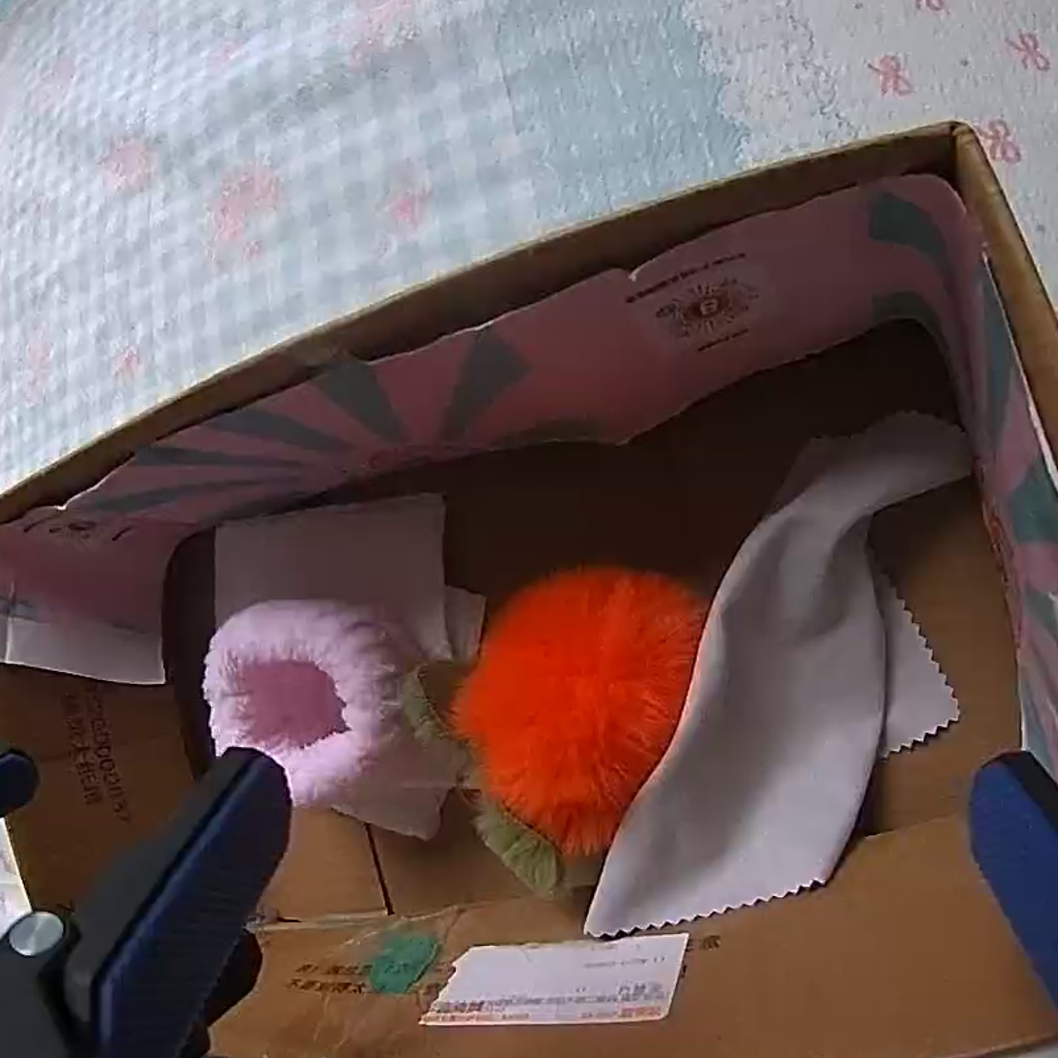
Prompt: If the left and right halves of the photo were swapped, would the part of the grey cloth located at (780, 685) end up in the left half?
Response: yes

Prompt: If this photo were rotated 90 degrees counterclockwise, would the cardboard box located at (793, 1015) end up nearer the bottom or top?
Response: top

